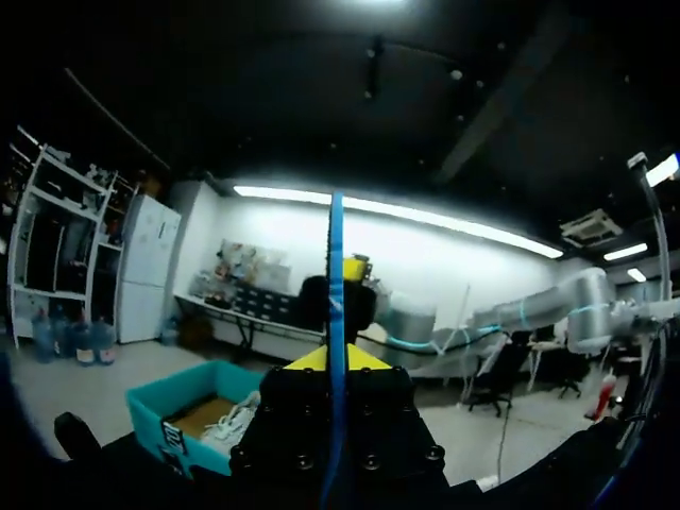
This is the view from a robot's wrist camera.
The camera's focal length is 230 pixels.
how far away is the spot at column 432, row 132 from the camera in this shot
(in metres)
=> About 2.269 m from the camera.
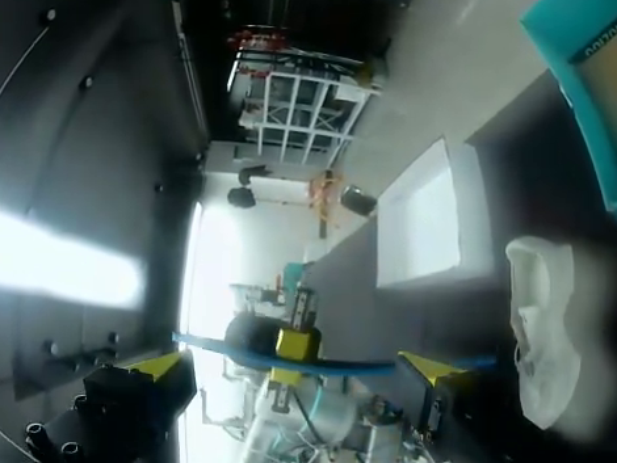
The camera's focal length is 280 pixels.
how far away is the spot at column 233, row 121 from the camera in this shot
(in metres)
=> About 5.463 m from the camera.
